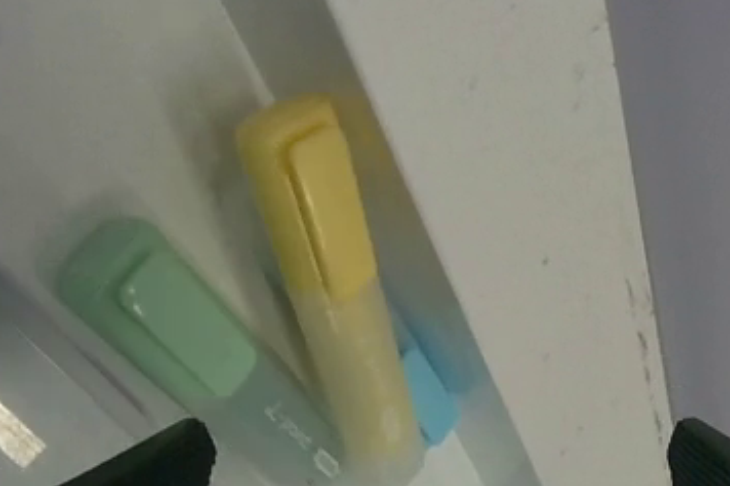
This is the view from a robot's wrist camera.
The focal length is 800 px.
[request] open gripper how much for the pale green marker?
[a] 43 millimeters
[b] 22 millimeters
[c] 84 millimeters
[reply] b
[request] Work out how far the pale green marker is from the camera's viewpoint.
[a] 162 millimeters
[b] 93 millimeters
[c] 54 millimeters
[reply] a
